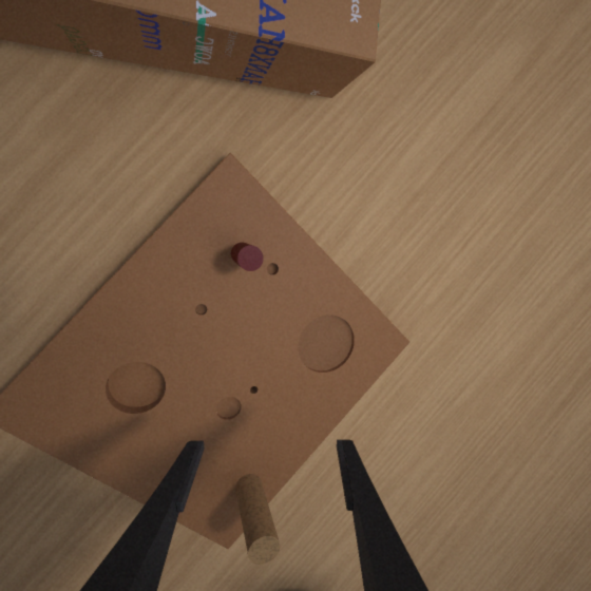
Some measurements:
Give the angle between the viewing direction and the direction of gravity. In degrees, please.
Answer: 21 deg
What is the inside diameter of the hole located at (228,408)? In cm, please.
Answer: 1.6 centimeters
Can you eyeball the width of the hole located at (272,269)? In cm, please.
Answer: 0.7 centimeters
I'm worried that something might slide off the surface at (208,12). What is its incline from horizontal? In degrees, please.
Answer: 0 deg
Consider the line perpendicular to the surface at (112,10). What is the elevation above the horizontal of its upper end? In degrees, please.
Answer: 1 deg
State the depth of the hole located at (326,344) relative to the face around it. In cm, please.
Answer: 0.3 centimeters
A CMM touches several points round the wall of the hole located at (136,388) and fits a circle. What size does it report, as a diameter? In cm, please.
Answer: 3.2 centimeters
